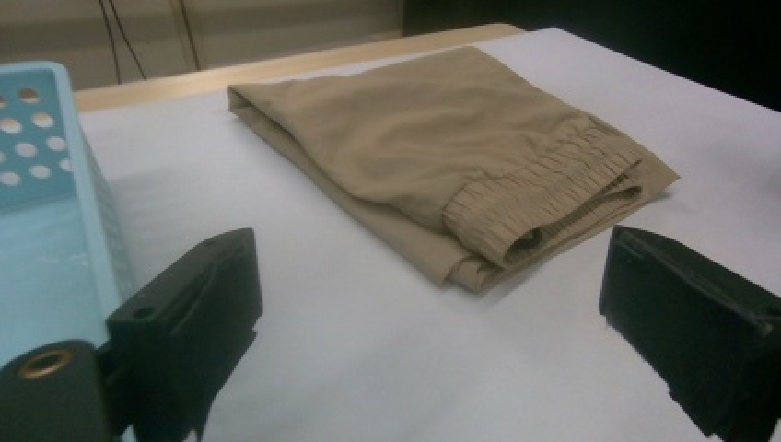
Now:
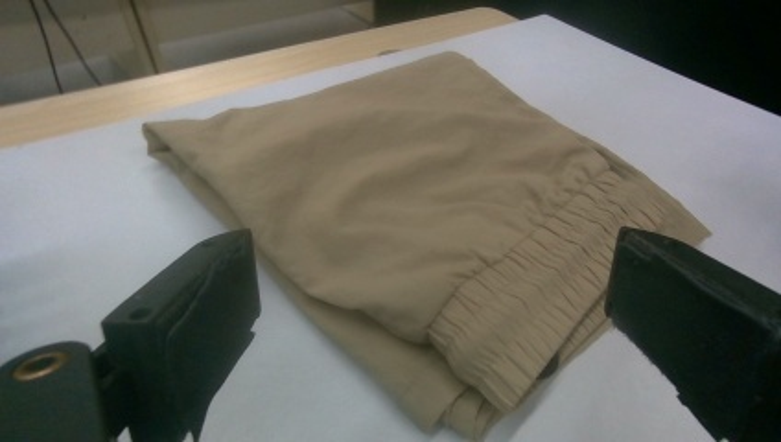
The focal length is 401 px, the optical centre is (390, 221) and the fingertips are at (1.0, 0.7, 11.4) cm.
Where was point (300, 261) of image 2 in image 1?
[347, 174]
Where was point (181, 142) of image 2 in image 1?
[258, 95]
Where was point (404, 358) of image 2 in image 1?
[424, 236]
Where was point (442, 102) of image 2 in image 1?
[460, 80]
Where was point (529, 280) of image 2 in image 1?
[522, 190]
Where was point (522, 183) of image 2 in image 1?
[521, 135]
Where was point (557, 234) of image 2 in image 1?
[547, 168]
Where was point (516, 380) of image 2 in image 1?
[506, 236]
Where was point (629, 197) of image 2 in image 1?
[609, 145]
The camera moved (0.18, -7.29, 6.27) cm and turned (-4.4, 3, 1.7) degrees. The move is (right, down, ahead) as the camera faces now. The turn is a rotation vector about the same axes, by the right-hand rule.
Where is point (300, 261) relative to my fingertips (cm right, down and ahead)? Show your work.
Match in image 1: (347, 174)
Lens distortion: small
Without the rotation = (347, 174) rotated by (4.4, -3, -1.7) degrees = (323, 144)
Disparity in y = 144 - 261 = -117 px
Pixels from centre = 144 - 221 = -77 px
Depth = (focal length × move down - pixels from centre × move ahead) / disparity = (401 × (-7.29) - (-77) × 6.27) / (-117) = (-2923.29 - (-482.79)) / (-117) = -2440.5 / (-117) = 20.9 cm
Right of the camera = (x - centre x) × depth / focal length = (300 - 390) × 20.9 / 401 = -4.7 cm
Down from the camera = (y - centre y) × depth / focal length = (261 - 221) × 20.9 / 401 = 2.1 cm
From the fingertips = (right, down, depth) - fingertips = (-4.7, 2.1, 20.9) - (1.0, 0.7, 11.4) = (-5.7, 1.4, 9.5) cm
If I closed now, would that point be between the fingertips? no
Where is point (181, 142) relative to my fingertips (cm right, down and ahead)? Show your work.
Match in image 1: (258, 95)
Lens distortion: small
Without the rotation = (258, 95) rotated by (4.4, -3, -1.7) degrees = (226, 62)
Disparity in y = 62 - 142 = -80 px
Pixels from centre = 62 - 221 = -159 px
Depth = (focal length × move down - pixels from centre × move ahead) / disparity = (401 × (-7.29) - (-159) × 6.27) / (-80) = (-2923.29 - (-996.93)) / (-80) = -1926.36 / (-80) = 24.1 cm
Right of the camera = (x - centre x) × depth / focal length = (181 - 390) × 24.1 / 401 = -12.6 cm
Down from the camera = (y - centre y) × depth / focal length = (142 - 221) × 24.1 / 401 = -4.7 cm
From the fingertips = (right, down, depth) - fingertips = (-12.6, -4.7, 24.1) - (1.0, 0.7, 11.4) = (-13.6, -5.4, 12.7) cm
If I closed now, would that point be between the fingertips? no
